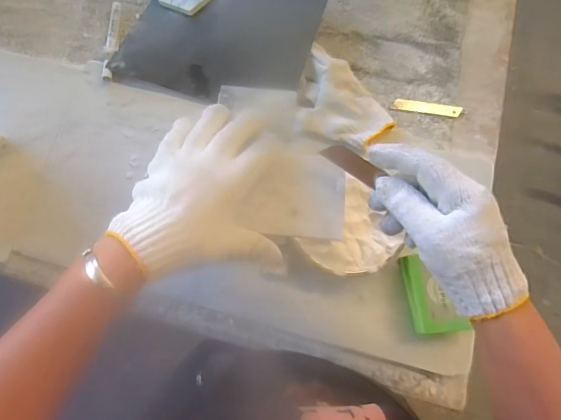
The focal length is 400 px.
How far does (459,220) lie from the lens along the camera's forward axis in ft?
1.045

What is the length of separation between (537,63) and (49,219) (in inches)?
70.85

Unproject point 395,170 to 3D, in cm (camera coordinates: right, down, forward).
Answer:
(9.3, -3.4, 34.1)

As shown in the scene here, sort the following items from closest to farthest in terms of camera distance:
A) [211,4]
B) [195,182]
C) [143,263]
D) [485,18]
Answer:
[143,263], [195,182], [211,4], [485,18]

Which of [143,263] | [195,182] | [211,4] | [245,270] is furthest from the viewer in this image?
[211,4]

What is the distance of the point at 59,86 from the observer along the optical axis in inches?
22.35

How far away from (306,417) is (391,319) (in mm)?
293

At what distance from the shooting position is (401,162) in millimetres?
338

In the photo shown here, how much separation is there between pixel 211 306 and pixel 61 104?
0.374 m

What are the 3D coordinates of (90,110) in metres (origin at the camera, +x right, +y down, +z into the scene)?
(-0.283, -0.147, 0.555)

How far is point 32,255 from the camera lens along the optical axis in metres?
0.516

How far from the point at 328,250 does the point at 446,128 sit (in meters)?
0.265

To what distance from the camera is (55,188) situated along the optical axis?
1.736ft

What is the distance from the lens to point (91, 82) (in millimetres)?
560

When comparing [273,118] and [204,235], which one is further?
[273,118]

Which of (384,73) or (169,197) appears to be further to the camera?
(384,73)

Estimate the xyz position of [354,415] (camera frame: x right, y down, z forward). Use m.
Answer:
(0.048, 0.140, 0.291)

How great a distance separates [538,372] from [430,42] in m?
0.496

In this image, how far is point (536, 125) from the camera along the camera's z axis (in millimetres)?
1687

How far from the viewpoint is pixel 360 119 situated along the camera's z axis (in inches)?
22.29

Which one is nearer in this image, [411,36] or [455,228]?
[455,228]

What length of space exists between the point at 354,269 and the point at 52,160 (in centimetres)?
44.2

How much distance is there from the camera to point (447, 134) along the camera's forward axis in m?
0.603
